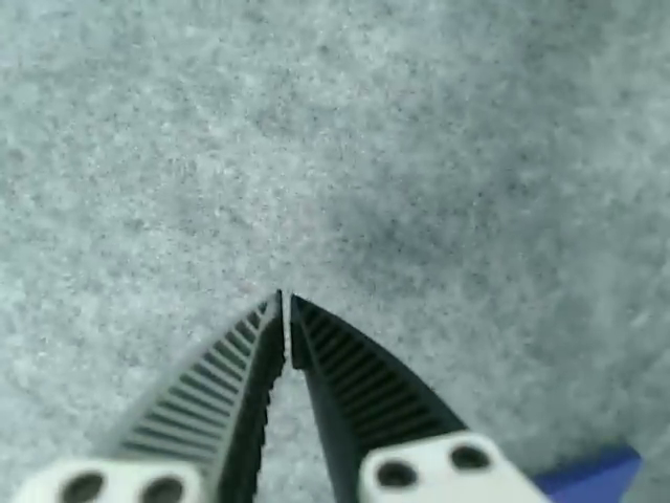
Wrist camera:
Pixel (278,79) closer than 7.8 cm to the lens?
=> no
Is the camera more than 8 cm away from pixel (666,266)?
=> yes
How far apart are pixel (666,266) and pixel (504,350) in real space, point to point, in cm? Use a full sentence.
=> The real-world distance between pixel (666,266) and pixel (504,350) is approximately 5.9 cm.
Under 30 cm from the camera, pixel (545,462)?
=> yes
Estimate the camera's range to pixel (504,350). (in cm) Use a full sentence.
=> The distance from the camera to pixel (504,350) comes out to 16.0 cm.
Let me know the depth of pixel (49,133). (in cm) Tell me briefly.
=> Pixel (49,133) has a depth from the camera of 14.4 cm.
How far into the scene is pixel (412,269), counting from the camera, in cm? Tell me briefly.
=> Pixel (412,269) is at a depth of 15.3 cm.
